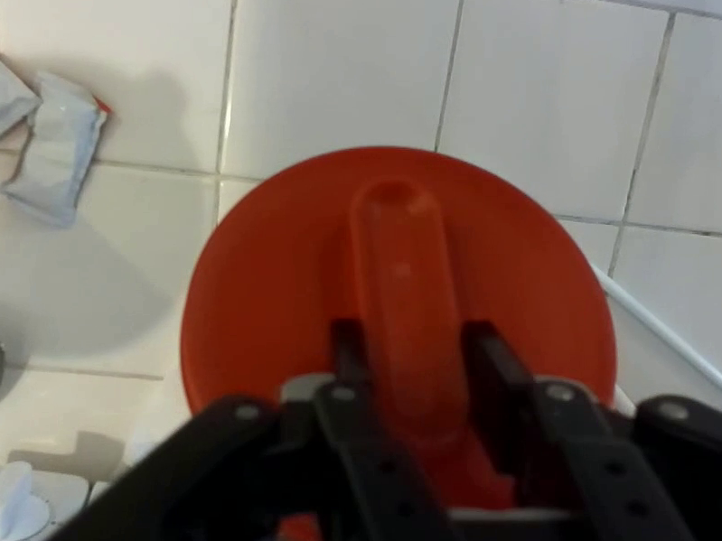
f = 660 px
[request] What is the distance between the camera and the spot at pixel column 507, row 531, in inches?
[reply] approximately 4 in
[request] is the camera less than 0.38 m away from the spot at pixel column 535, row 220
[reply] yes
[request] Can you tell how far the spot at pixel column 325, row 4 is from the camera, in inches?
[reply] approximately 13 in
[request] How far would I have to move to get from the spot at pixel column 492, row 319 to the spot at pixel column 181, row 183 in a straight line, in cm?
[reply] approximately 21 cm
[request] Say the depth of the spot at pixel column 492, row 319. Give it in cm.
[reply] approximately 18 cm
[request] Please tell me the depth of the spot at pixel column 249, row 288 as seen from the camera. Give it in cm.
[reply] approximately 17 cm
